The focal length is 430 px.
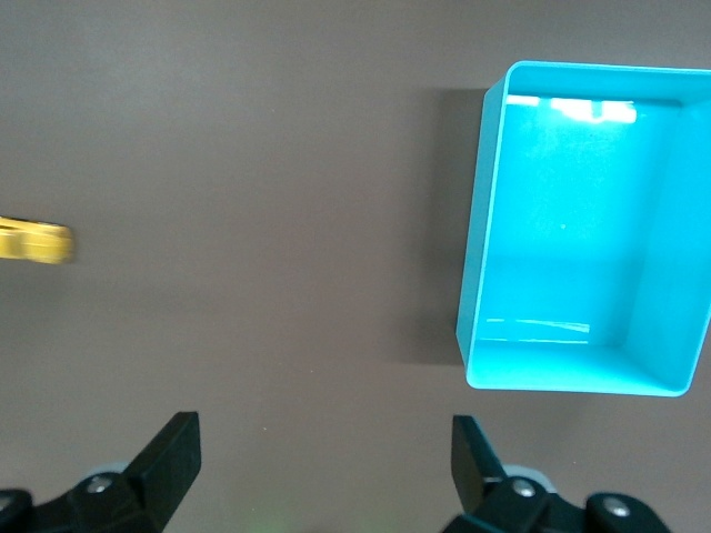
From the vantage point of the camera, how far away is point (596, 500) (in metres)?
0.100

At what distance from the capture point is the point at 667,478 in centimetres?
59.9

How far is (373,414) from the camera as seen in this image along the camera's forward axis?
1.894ft

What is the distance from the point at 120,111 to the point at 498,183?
432 mm

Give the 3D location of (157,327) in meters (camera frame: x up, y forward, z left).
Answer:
(-0.075, 0.545, 0.256)

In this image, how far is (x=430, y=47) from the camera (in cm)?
45.5

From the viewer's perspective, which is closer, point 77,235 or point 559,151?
point 559,151

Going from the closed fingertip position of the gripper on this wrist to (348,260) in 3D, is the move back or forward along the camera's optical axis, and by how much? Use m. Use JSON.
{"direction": "forward", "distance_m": 0.356}

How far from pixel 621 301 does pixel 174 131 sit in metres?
0.566

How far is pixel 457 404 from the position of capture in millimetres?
572

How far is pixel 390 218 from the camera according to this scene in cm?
50.6

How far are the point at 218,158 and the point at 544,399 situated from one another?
51.2 cm

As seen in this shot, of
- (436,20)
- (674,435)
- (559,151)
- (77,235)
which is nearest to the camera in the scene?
(436,20)

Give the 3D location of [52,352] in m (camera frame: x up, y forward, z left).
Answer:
(-0.110, 0.556, 0.399)

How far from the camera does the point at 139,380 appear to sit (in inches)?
22.28

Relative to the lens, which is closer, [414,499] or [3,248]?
[3,248]

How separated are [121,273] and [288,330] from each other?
21.6 cm

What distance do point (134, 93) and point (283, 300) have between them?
0.286m

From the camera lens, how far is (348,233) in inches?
20.11

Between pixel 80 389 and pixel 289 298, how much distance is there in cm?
31.5

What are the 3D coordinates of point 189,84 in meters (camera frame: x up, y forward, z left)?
(0.201, 0.467, 0.185)

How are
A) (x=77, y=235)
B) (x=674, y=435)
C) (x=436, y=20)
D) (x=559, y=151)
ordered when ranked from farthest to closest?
(x=674, y=435)
(x=77, y=235)
(x=559, y=151)
(x=436, y=20)

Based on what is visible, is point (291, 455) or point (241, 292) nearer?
point (241, 292)

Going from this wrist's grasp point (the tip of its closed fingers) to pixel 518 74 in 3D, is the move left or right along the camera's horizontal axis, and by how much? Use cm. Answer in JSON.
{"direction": "right", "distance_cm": 16.0}

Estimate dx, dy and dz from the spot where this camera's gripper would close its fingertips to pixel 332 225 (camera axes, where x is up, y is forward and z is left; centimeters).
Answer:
(11.0, 34.5, 1.9)

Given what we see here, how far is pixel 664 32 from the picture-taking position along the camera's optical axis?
44.9 cm

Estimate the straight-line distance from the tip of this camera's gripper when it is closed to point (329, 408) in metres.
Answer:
0.432
